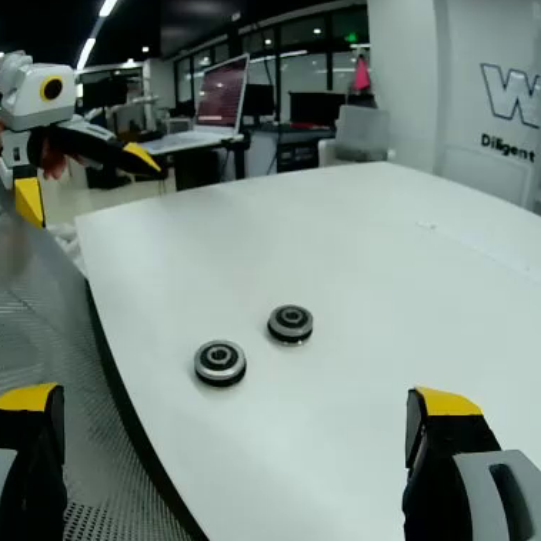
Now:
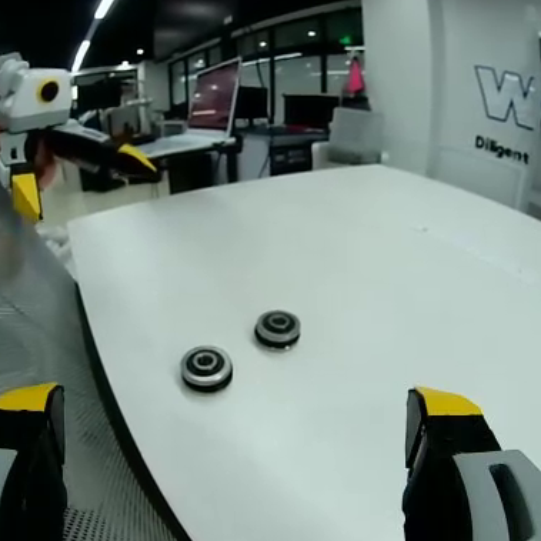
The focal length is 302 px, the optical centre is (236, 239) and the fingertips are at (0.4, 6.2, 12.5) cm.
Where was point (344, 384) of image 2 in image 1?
[355, 379]
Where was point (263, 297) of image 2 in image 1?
[272, 292]
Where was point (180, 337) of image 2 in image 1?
[191, 332]
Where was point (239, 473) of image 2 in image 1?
[252, 468]
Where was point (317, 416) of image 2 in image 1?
[329, 411]
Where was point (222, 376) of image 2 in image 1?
[236, 371]
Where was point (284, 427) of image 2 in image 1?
[297, 422]
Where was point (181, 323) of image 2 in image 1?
[191, 319]
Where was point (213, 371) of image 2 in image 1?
[227, 366]
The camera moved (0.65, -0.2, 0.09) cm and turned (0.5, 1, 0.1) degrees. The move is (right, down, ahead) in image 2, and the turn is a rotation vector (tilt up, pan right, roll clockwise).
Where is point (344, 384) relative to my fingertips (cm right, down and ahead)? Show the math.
Same point in image 1: (355, 379)
Lens distortion: too large to triangulate
Depth by eye ≈ 22.4 cm
Right of the camera ≈ 9.2 cm
Down from the camera ≈ 12.4 cm
From the fingertips = (right, down, depth) - fingertips = (9.2, 12.4, 22.4) - (0.4, 6.2, 12.5) = (8.8, 6.2, 9.9) cm
Between the fingers? no
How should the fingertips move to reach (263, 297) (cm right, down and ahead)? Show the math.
Same point in image 1: (272, 292)
Lens distortion: small
Without the rotation = (272, 292) rotated by (-0.5, -1, -0.1) degrees = (267, 295)
Parallax in x = 267 - 263 = 4 px, too small to triangulate
Depth by eye ≈ 34.1 cm
Right of the camera ≈ 3.1 cm
Down from the camera ≈ 6.7 cm
From the fingertips = (right, down, depth) - fingertips = (3.1, 6.7, 34.1) - (0.4, 6.2, 12.5) = (2.7, 0.5, 21.6) cm
Between the fingers? no
